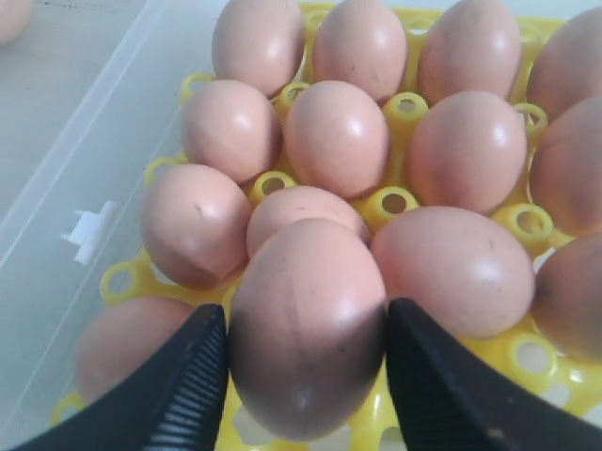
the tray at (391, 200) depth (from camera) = 0.179 m
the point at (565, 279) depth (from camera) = 0.148 m
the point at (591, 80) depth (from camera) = 0.180 m
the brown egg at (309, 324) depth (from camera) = 0.103 m
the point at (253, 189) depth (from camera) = 0.186 m
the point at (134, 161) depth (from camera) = 0.225 m
